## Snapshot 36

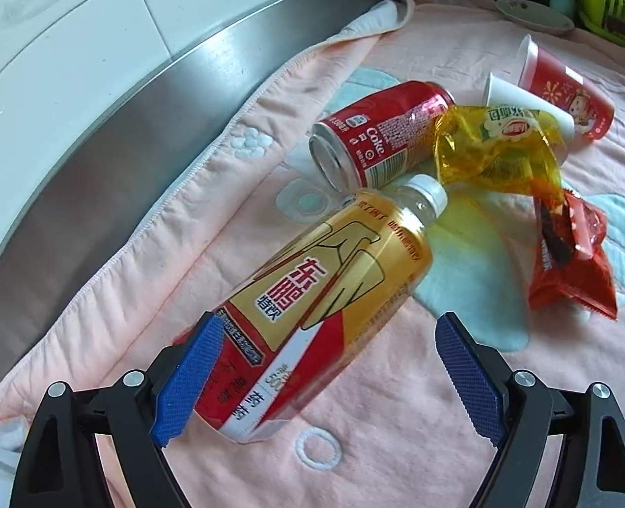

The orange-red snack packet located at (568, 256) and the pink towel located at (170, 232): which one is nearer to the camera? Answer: The orange-red snack packet
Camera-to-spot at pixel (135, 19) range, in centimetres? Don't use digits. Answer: Eighteen centimetres
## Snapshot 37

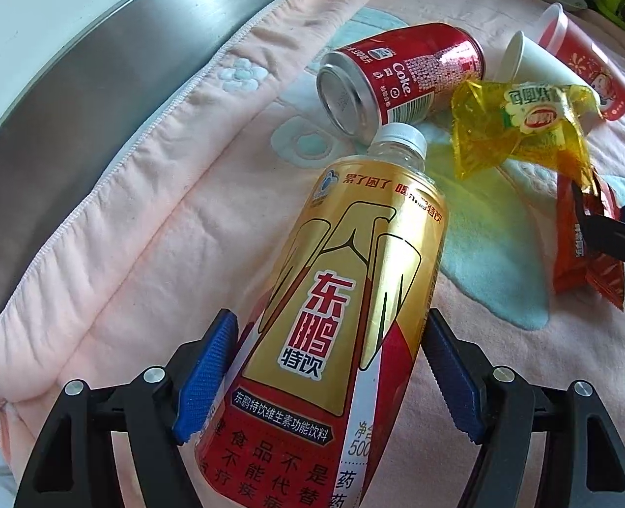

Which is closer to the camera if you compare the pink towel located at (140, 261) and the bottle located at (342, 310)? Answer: The bottle
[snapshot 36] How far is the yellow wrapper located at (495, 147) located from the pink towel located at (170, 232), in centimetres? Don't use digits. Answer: Twenty-five centimetres
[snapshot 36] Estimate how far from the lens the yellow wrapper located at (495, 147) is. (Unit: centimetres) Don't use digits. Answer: Sixteen centimetres
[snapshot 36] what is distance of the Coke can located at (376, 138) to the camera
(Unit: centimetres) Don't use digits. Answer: Eighteen centimetres
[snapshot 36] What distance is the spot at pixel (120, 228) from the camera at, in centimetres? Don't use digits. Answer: Twenty-five centimetres
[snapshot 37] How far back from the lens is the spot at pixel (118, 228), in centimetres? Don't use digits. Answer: Seventeen centimetres
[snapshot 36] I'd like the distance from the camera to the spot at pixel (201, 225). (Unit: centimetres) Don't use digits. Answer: Twenty-four centimetres
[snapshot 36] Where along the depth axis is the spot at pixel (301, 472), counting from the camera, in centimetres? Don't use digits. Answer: Fourteen centimetres
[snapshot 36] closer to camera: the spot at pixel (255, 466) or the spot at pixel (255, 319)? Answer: The spot at pixel (255, 319)
